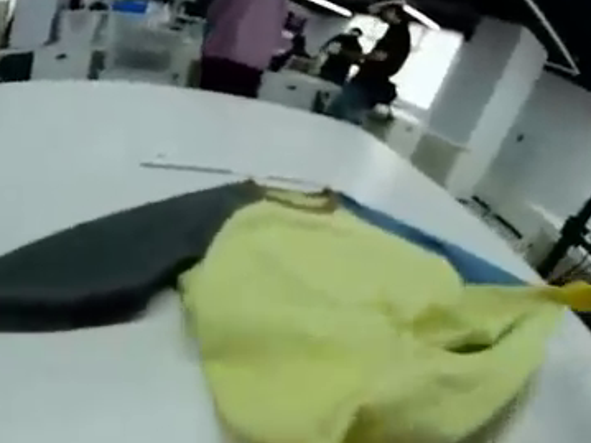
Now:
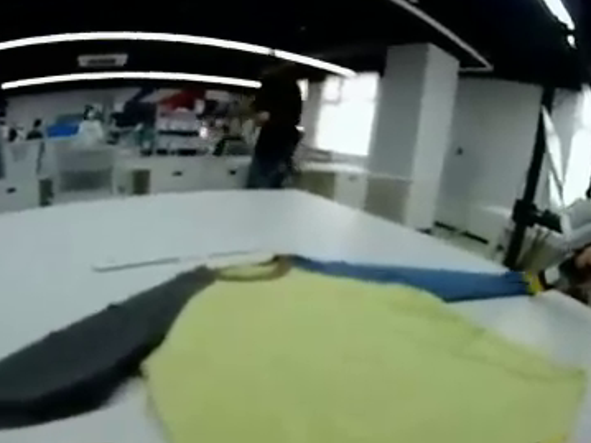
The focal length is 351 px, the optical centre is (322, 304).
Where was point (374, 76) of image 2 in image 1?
[459, 37]
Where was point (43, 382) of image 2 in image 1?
[66, 279]
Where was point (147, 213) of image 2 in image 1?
[202, 109]
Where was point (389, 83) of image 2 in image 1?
[472, 49]
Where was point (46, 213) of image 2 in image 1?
[94, 87]
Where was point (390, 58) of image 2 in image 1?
[481, 27]
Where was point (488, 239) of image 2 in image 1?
[522, 234]
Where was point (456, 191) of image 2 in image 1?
[504, 174]
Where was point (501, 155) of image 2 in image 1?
[558, 157]
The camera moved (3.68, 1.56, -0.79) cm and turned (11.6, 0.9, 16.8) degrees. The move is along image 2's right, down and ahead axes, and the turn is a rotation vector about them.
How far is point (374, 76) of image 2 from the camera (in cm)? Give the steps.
Match in image 1: (459, 37)
Lens distortion: too large to triangulate
Estimated depth ~ 440.8 cm
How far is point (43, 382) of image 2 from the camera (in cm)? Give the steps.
Match in image 1: (66, 279)
Lens distortion: too large to triangulate
Estimated depth ~ 20.3 cm
